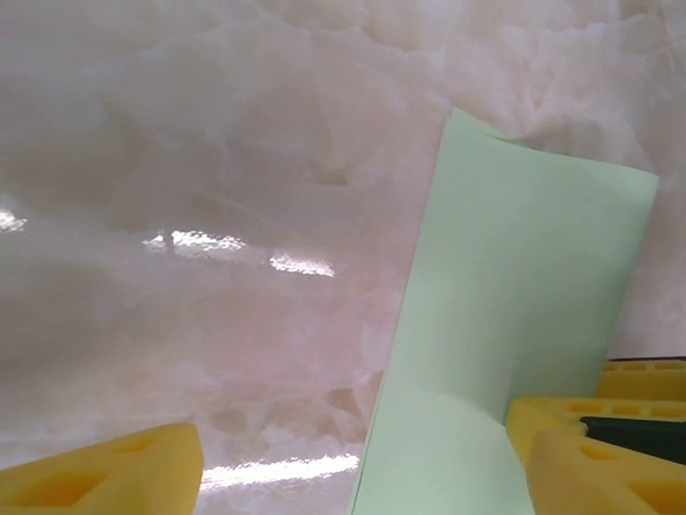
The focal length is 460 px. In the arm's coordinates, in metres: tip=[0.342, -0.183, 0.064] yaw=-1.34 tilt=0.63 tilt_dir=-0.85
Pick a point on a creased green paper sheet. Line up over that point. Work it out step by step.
Creased green paper sheet: pixel (531, 234)
Going straight down, the gripper lands at: (274, 372)
Gap right in the picture ≈ 0.098 m
Gap up in the picture ≈ 0.038 m
Picture right, in the arm's axes = (cos(yaw), sin(yaw)) = (cos(-1.34), sin(-1.34)) = (0.229, -0.973)
Picture up, in the arm's axes = (-sin(yaw), cos(yaw)) = (0.973, 0.229)
Move = gap right · picture right + gap up · picture up = 0.098 · (0.229, -0.973) + 0.038 · (0.973, 0.229) = (0.059, -0.087) m
Goal = tip + move = (0.342, -0.183) + (0.059, -0.087) = (0.401, -0.270) m
Length of the move = √(0.059² + (-0.087)²) = 0.105 m
Lined up to begin with (within 0.02 m)? 0.105 ≥ 0.02, so no
